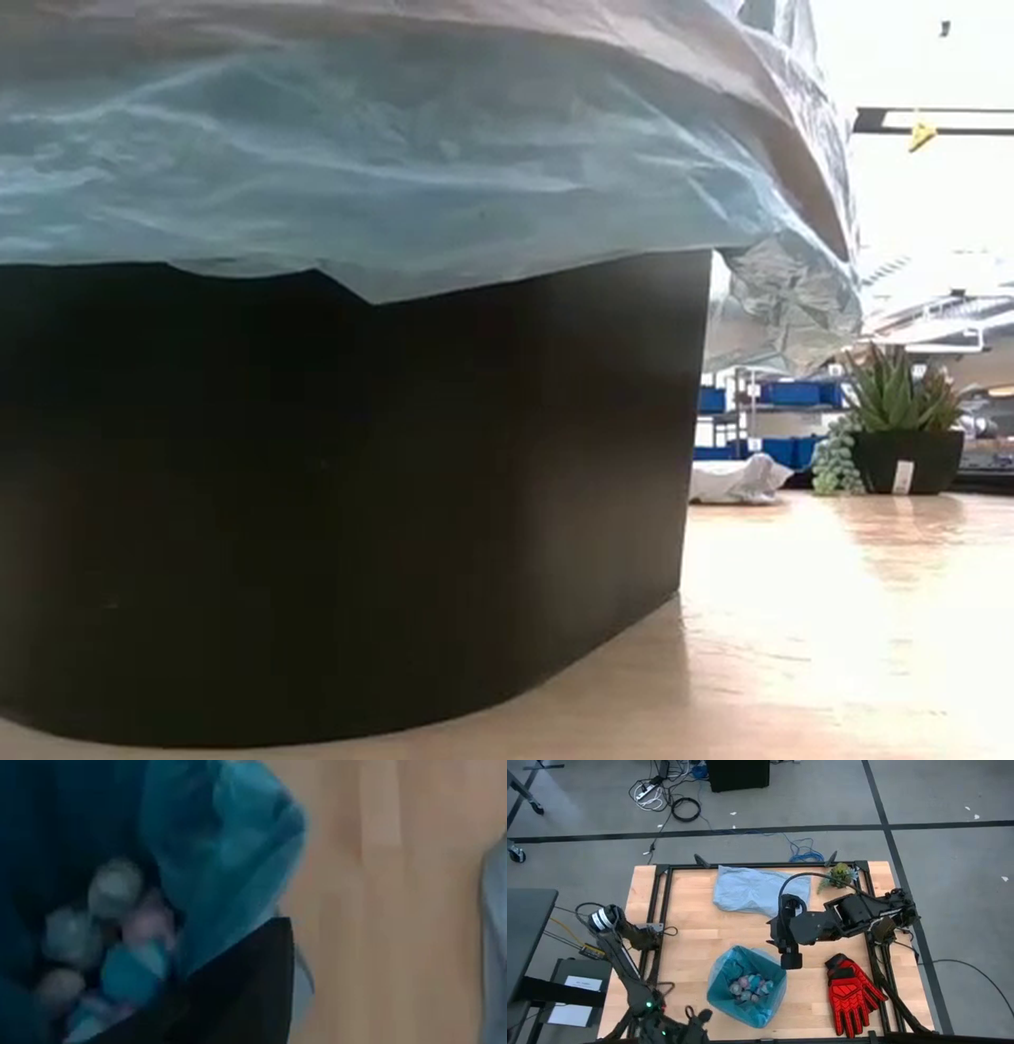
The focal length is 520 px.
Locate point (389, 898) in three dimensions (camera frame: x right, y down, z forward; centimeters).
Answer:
(13.6, -0.3, 51.0)

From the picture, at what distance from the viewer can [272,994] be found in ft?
0.292

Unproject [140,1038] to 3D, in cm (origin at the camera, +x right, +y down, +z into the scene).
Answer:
(-1.3, 1.6, 6.6)

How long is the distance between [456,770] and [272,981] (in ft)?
1.834

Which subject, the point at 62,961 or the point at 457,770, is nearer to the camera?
the point at 62,961

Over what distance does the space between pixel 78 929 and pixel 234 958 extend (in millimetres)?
345

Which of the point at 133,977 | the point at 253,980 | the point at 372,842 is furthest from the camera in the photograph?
the point at 372,842

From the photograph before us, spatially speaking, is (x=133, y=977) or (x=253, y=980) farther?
(x=133, y=977)

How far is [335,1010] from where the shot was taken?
0.472m

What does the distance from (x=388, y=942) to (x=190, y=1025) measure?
0.450 m

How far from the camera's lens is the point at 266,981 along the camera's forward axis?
8.5 centimetres

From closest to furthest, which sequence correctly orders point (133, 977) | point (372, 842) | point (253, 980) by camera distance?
point (253, 980) → point (133, 977) → point (372, 842)

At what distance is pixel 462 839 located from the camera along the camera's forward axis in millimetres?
537

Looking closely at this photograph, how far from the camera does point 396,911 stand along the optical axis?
50.6cm

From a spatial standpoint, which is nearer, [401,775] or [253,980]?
[253,980]

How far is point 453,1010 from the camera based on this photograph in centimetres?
47.8

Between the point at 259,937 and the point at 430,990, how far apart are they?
429mm

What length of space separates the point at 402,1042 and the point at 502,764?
0.353 metres

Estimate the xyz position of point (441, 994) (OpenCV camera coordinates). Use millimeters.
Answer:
(178, 89, 483)

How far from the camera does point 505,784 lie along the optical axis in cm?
56.7

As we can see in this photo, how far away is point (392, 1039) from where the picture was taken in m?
0.468

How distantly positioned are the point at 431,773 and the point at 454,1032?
28.4 centimetres

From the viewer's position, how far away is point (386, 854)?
20.68 inches
